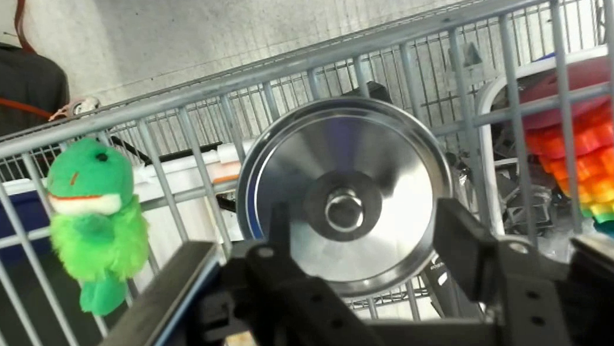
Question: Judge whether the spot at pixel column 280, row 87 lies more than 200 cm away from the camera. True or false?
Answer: False

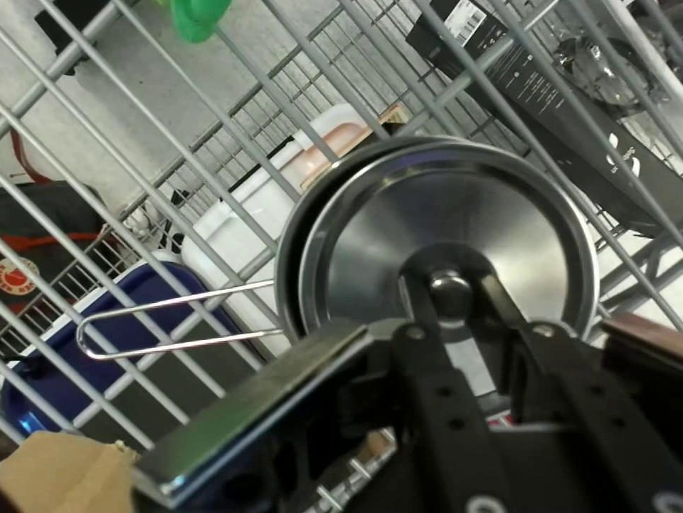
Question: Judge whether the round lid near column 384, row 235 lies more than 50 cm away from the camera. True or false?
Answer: False

